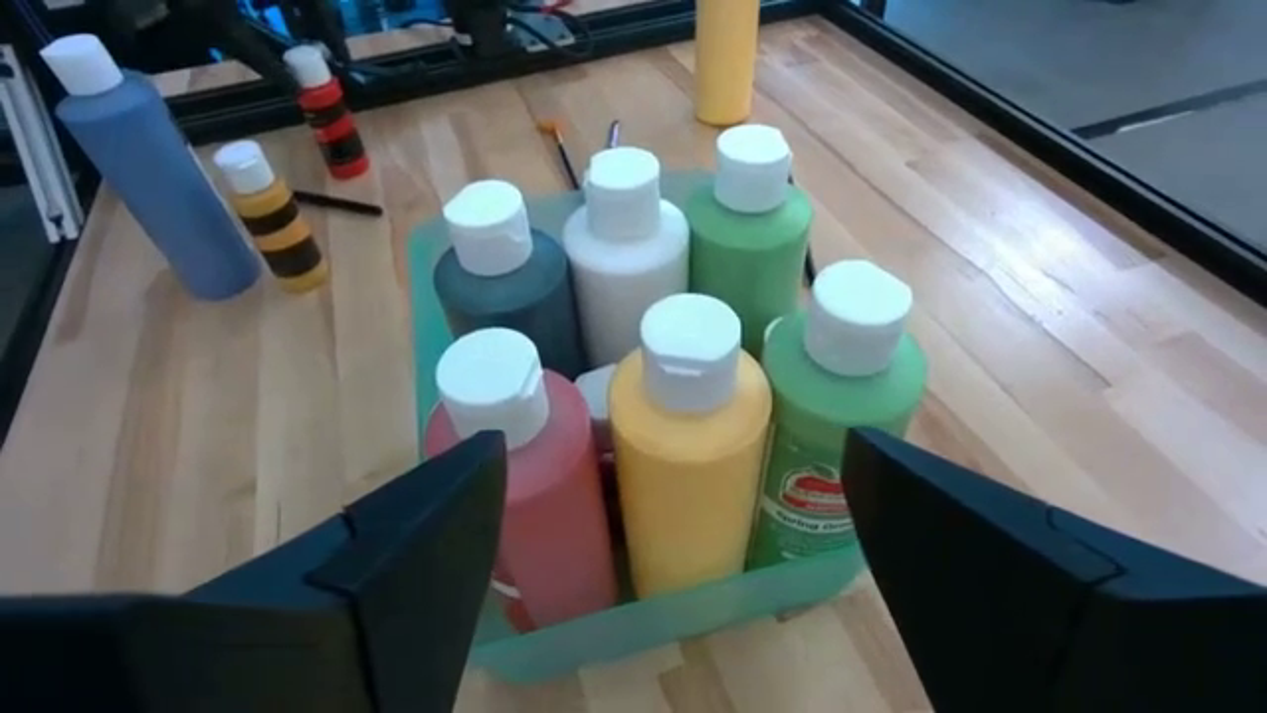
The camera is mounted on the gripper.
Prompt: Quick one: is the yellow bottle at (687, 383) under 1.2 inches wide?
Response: no

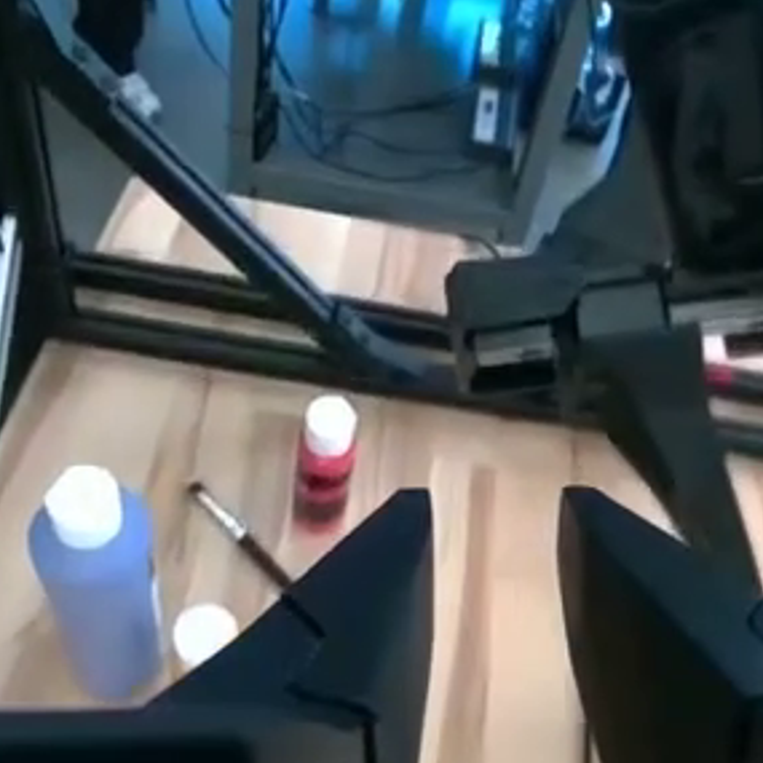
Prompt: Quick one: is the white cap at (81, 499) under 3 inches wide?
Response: yes

